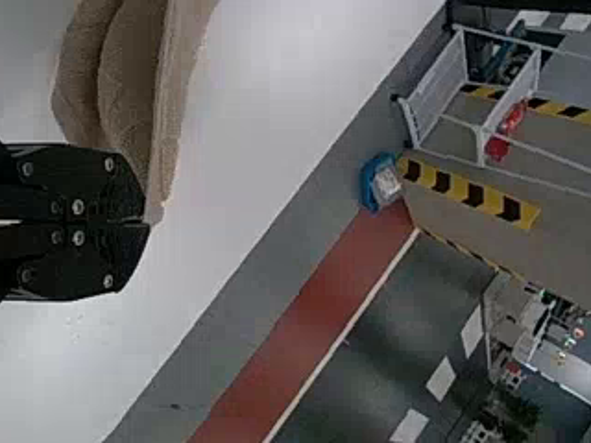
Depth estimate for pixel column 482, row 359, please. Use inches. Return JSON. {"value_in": 366.4}
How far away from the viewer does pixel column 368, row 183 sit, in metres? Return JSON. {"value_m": 2.187}
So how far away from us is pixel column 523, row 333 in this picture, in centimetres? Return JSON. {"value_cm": 740.5}
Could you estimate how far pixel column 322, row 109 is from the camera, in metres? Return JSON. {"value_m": 0.532}
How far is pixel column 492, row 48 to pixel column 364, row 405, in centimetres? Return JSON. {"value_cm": 349.4}
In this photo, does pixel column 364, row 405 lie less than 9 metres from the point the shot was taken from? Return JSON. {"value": true}
